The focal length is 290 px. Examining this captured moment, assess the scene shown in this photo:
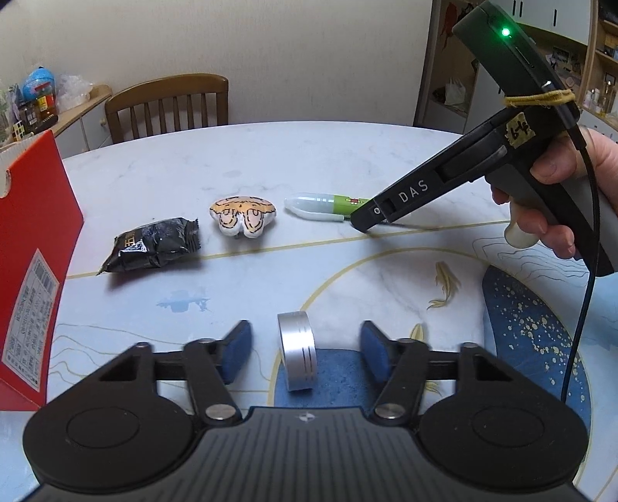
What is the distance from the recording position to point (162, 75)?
79.8 cm

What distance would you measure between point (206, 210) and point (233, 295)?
10.6cm

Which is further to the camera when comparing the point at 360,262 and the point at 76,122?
the point at 76,122

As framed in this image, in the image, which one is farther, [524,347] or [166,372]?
[524,347]

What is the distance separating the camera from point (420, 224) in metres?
0.258

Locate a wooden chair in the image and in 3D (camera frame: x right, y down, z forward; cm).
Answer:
(168, 87), at (-46.7, -57.7, 78.5)

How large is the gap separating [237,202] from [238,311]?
3.31 inches

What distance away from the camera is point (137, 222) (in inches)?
9.48

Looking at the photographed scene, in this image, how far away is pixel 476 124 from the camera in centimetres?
199.4

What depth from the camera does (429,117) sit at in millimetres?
2603

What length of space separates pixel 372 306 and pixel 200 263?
0.127 m

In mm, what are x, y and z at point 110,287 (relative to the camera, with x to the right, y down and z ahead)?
(-149, 23, 184)

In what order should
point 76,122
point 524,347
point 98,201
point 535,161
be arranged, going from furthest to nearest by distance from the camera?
1. point 76,122
2. point 98,201
3. point 524,347
4. point 535,161

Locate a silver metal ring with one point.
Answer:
(298,356)

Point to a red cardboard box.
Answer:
[35,247]

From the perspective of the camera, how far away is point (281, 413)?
0.059m

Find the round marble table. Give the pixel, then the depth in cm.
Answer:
(309, 162), 33.5 cm

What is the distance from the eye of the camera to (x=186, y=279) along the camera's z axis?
0.196 meters

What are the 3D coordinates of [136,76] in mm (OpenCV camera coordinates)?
(-614, -654, 764)

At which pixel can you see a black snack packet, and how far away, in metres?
(155, 244), 0.185 metres

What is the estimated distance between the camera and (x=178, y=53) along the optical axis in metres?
0.762

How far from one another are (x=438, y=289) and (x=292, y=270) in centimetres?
11.0
